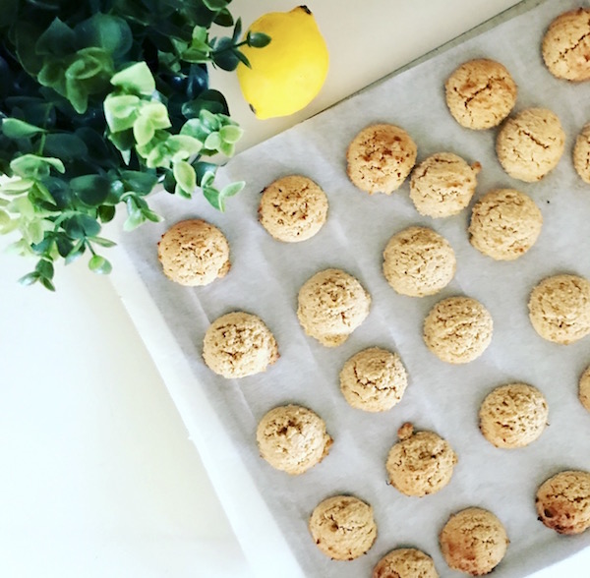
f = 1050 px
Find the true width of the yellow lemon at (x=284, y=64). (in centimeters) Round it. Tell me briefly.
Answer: The width of the yellow lemon at (x=284, y=64) is 6 centimetres.
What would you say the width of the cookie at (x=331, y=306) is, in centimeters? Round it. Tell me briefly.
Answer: The breadth of the cookie at (x=331, y=306) is about 5 centimetres.
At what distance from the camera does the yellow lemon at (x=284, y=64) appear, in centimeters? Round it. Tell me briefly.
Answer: The camera sees the yellow lemon at (x=284, y=64) at a depth of 73 centimetres.
